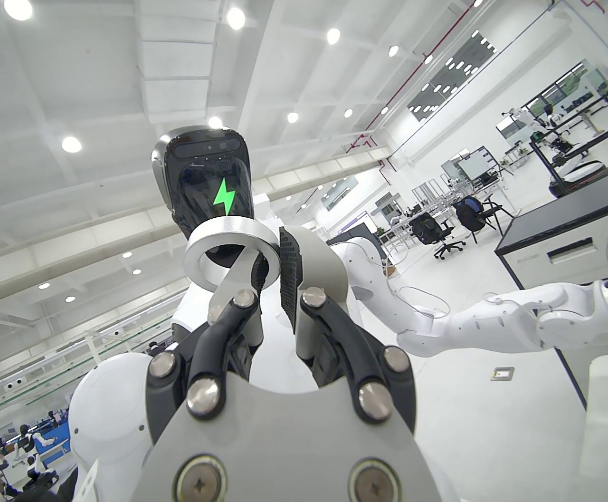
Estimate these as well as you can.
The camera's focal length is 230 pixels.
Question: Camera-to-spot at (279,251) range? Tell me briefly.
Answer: Maybe 0.4ft.

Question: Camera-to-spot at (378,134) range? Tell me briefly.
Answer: Maybe 23.2ft.

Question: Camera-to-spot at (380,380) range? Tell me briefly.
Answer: Maybe 0.2ft.

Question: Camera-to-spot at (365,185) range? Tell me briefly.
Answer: Maybe 22.5ft.

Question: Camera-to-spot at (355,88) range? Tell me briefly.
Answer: Maybe 17.2ft.

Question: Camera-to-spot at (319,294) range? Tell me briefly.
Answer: Maybe 0.3ft.

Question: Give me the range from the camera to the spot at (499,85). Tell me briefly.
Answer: Depth: 13.2ft.

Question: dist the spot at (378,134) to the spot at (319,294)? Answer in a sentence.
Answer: It's about 27.0ft.

